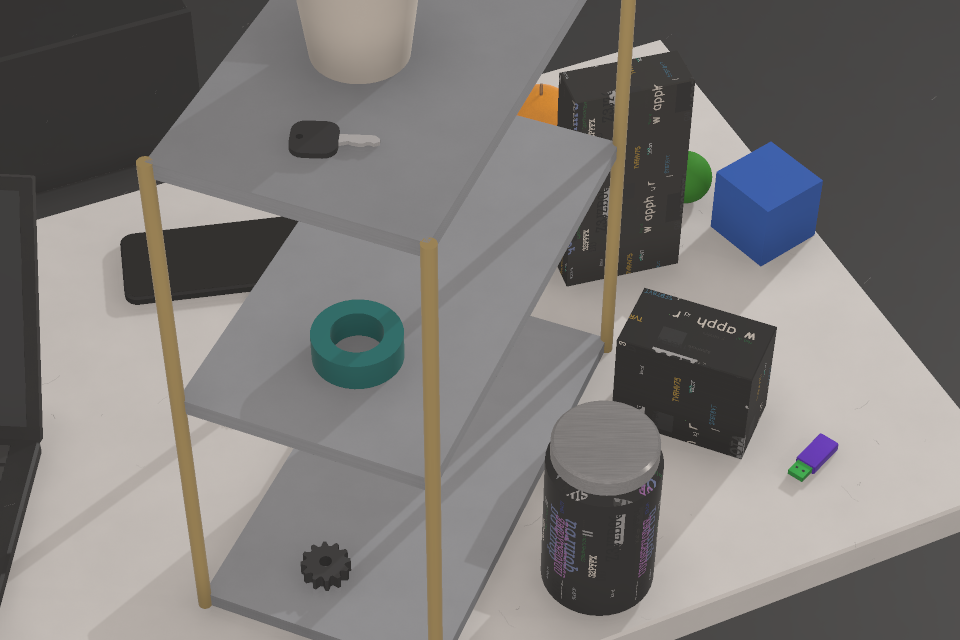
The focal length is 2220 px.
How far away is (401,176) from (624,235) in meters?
0.48

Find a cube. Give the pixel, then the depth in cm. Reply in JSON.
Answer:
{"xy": [766, 203], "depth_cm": 161.8}

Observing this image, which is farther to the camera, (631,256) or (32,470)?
(631,256)

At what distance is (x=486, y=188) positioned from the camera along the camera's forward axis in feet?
4.66

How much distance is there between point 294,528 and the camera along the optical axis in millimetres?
1462

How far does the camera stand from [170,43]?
2.91m

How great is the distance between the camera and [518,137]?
1.46 metres

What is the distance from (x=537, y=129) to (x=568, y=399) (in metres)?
0.20

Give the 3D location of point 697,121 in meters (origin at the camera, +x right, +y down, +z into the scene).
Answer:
(0.173, -0.158, 1.767)

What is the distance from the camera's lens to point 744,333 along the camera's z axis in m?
1.49

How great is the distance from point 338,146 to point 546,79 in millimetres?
654

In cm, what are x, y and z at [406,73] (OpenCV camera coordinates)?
(-4.0, -13.4, 121.2)

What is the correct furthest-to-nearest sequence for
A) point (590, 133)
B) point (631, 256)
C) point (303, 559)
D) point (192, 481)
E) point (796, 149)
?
point (796, 149), point (631, 256), point (590, 133), point (303, 559), point (192, 481)

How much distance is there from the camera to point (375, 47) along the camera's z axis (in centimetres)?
118.6

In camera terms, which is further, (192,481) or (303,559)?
(303,559)

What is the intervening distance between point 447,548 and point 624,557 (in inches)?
5.17

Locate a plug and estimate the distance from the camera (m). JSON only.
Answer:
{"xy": [813, 457], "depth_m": 1.510}

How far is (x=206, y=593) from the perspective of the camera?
1.42 meters

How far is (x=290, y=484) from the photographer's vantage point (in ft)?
4.88
